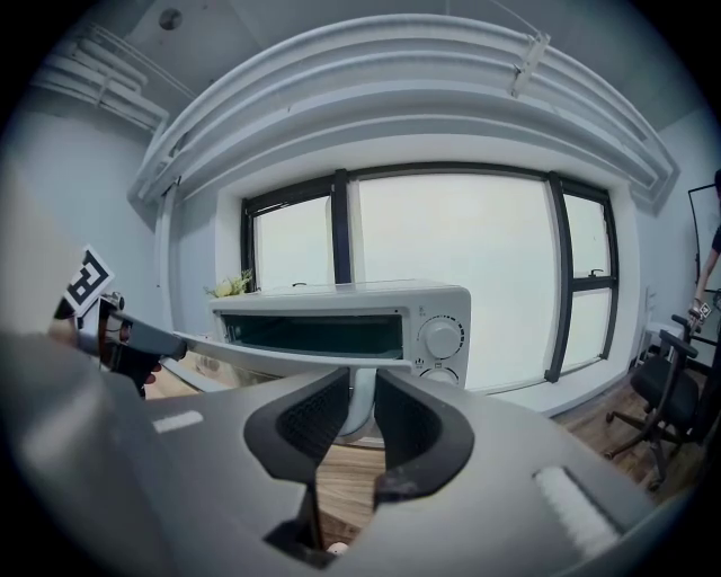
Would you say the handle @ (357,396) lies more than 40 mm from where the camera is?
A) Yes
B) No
A

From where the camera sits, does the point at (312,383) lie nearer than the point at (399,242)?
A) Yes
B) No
A

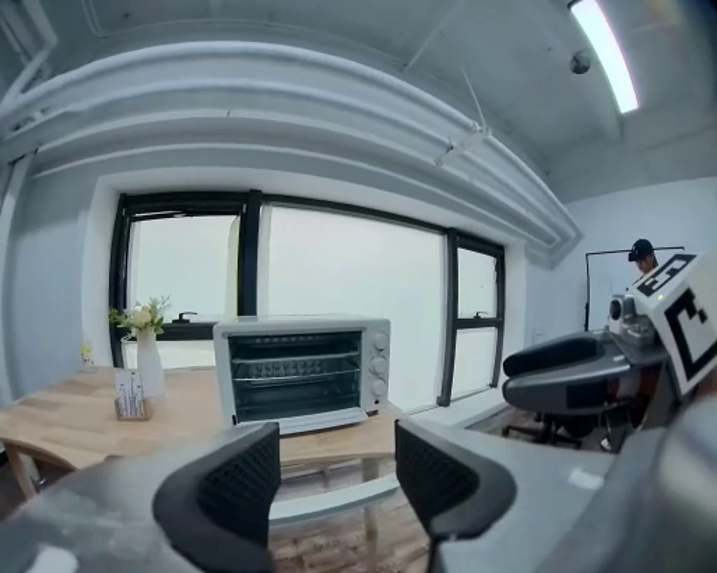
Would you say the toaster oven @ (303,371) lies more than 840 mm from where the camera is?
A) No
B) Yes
A

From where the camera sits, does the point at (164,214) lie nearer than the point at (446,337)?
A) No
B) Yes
B

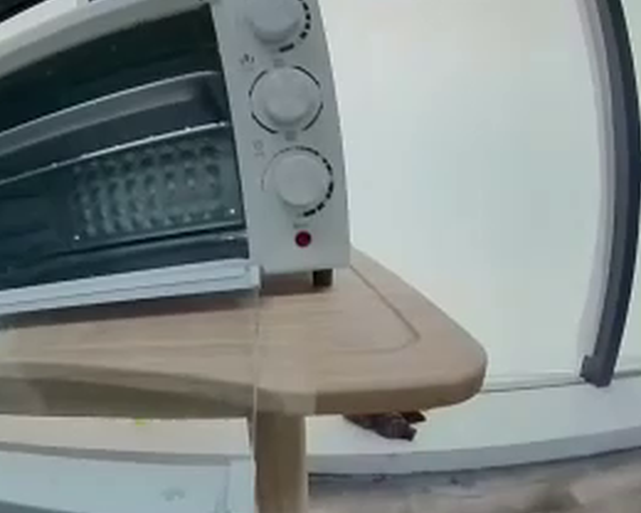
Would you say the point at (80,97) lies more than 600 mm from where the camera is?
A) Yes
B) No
B

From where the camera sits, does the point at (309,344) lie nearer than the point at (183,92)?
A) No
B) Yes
B

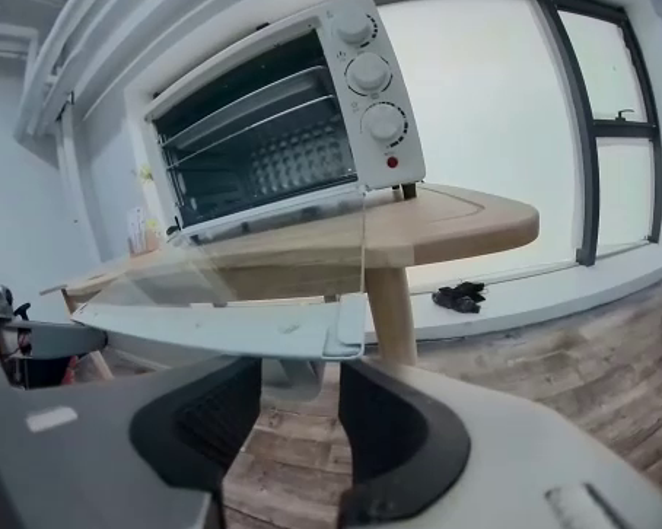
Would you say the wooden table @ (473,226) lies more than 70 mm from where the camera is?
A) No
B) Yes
B

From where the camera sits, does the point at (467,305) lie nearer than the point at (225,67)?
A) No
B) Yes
A

